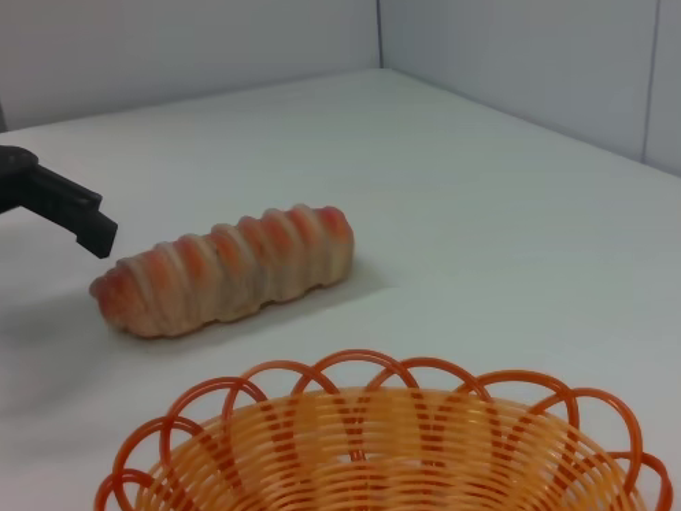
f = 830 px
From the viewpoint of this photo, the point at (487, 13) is 74.8 centimeters away.
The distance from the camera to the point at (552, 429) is 28.9 centimeters.
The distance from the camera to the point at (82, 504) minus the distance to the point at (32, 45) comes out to -48.3 centimeters.
